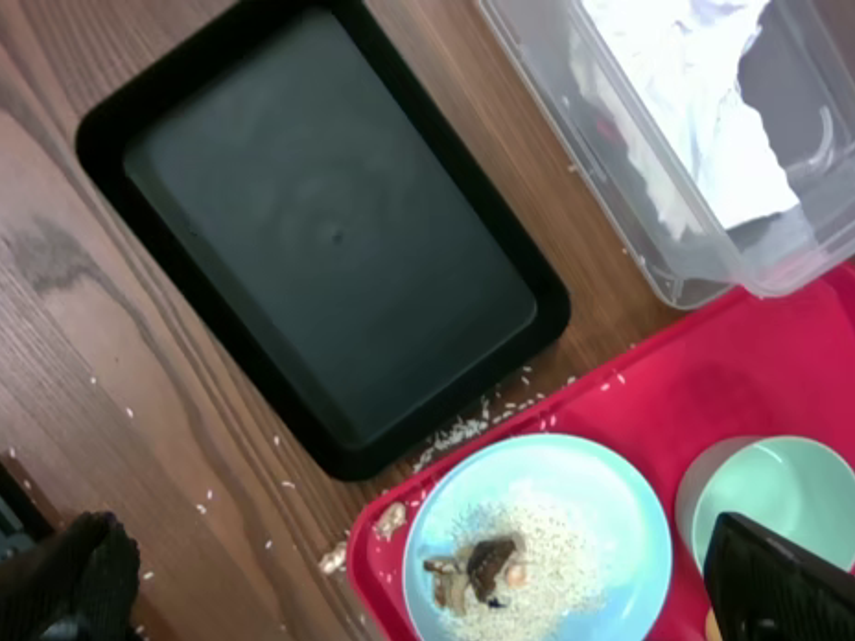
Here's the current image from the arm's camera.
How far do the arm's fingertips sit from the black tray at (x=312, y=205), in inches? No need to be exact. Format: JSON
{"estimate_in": 13}

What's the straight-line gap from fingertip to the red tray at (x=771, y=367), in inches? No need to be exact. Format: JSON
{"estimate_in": 17}

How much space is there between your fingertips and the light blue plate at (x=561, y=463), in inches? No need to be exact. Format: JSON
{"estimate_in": 13}

